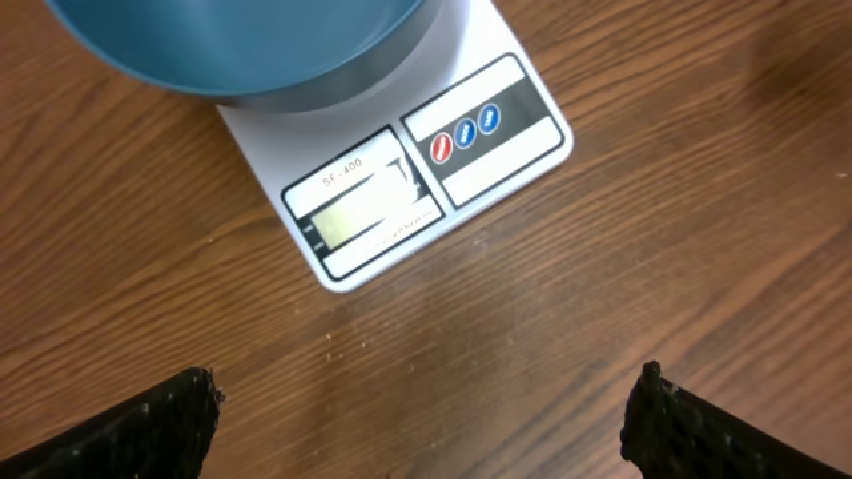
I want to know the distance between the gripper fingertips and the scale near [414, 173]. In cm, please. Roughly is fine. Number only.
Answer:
14
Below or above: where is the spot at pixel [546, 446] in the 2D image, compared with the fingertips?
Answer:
below
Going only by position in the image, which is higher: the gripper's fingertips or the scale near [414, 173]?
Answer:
the scale near [414, 173]
